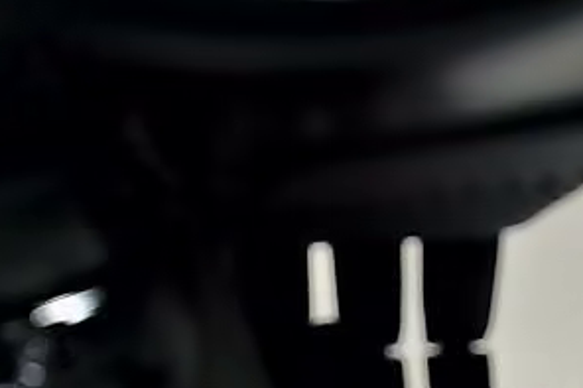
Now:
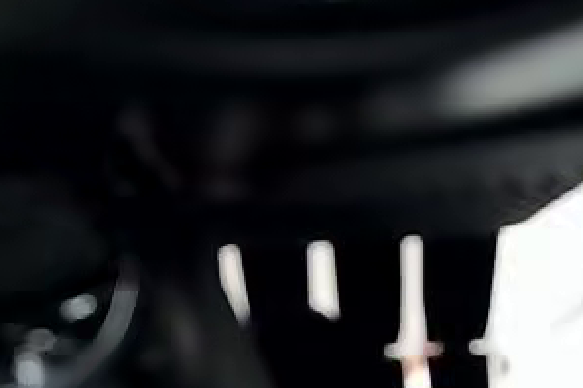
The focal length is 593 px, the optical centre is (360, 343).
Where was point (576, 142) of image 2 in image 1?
on the gripper
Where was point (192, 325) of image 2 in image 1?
on the gripper
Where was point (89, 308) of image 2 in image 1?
moved
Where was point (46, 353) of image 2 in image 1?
on the gripper
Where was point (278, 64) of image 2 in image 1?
on the gripper
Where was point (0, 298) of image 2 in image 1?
on the gripper
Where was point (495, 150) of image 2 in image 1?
on the gripper
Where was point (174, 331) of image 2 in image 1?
on the gripper
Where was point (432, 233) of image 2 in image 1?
on the gripper
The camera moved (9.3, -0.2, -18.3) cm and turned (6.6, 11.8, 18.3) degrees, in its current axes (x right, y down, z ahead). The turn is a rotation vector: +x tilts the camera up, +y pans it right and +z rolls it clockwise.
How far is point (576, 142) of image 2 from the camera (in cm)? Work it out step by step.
Same point in image 1: it moves with the camera, so can't triangulate
Estimated depth ≈ 6.9 cm
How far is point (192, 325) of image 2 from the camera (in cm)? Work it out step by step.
Same point in image 1: it moves with the camera, so can't triangulate
Estimated depth ≈ 6.8 cm
